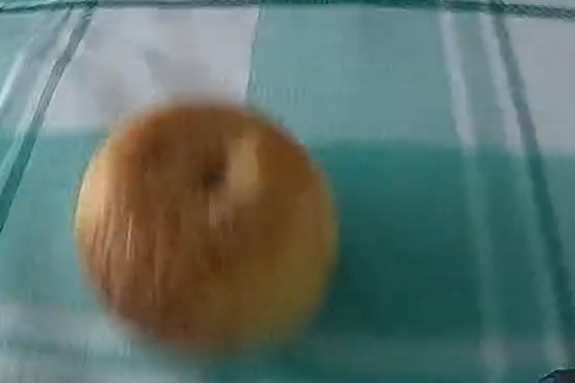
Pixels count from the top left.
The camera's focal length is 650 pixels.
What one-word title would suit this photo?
Fruit
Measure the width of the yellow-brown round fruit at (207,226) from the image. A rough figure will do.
6 cm
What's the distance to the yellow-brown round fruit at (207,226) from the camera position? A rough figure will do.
14 cm
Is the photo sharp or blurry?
Blurry, especially the round object
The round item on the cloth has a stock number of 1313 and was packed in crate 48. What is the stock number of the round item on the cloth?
1313
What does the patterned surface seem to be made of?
It seems to be made of woven fabric.
